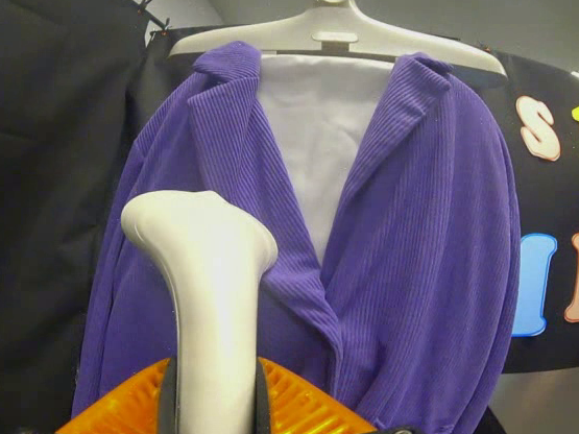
Could you estimate how far the cream garment steamer at <210, 304> is from the camera (centimetres)? -> Approximately 12.9 centimetres
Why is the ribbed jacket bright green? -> The ribbed jacket is actually purple, not green.
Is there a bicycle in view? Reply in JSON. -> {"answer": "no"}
What's the camera's distance to the purple ribbed jacket at <424, 241> (centimetres)? -> Approximately 23.5 centimetres
Say which is more distant from the camera: pixel <150, 201> or pixel <150, 179>. -> Pixel <150, 179>
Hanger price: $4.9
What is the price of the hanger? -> The hanger costs $4.9.
Checking: how far is the cream garment steamer at <210, 304> from pixel <401, 192> (centimetres)? -> Approximately 17.5 centimetres
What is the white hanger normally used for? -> It is used for hanging up clothes.
